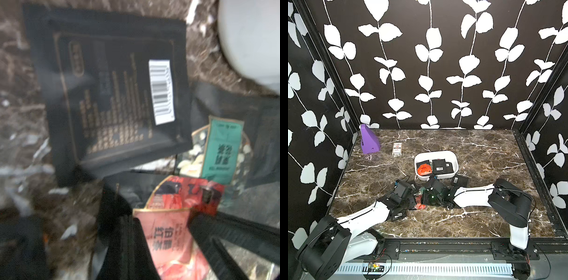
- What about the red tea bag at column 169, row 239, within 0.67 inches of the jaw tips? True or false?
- False.
